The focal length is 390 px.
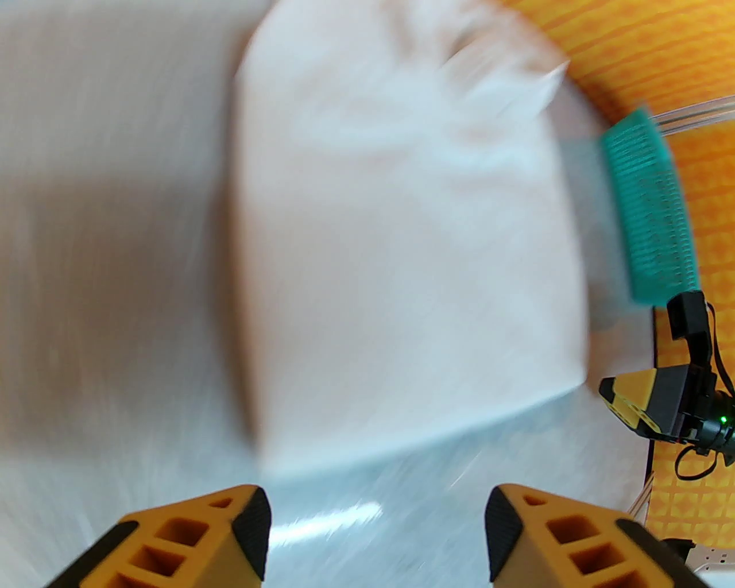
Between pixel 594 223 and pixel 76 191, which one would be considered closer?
pixel 76 191

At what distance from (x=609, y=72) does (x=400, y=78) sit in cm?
50.3

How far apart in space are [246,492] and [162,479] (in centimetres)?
7.9

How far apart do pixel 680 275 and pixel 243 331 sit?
0.529 m

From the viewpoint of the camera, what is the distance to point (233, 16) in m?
0.163

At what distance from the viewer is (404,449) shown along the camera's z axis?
20.1cm

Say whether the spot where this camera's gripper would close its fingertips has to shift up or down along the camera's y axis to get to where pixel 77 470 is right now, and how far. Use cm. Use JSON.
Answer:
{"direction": "down", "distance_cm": 2.1}

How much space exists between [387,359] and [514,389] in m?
0.119

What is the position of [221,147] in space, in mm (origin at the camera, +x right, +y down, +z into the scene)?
(-68, -73, 158)

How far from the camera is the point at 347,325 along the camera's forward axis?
0.189 metres

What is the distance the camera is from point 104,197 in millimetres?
126

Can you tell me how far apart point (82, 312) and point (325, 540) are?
155 mm

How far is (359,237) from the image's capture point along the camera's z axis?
19.8 centimetres

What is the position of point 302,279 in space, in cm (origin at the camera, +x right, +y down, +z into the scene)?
(-3.0, -1.2, 17.8)

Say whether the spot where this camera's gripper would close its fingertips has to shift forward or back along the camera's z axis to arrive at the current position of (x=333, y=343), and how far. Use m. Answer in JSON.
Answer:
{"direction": "forward", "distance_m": 0.091}

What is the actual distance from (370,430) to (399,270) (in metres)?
0.087

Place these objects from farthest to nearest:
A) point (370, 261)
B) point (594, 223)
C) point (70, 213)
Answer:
point (594, 223)
point (370, 261)
point (70, 213)

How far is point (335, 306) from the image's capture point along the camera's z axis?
186mm

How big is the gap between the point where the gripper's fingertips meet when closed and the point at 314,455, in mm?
85

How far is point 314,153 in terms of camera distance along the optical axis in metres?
0.187

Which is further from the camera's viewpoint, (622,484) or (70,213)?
(622,484)

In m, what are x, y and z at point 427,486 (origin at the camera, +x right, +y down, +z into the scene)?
(0.035, 0.107, 0.208)

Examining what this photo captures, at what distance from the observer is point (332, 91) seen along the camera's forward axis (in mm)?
198

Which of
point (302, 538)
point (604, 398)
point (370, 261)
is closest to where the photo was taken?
point (302, 538)

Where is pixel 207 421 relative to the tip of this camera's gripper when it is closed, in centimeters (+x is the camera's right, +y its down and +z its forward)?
(-6.1, 0.3, 5.3)

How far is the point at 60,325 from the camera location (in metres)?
0.112

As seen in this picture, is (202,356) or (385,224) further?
(385,224)
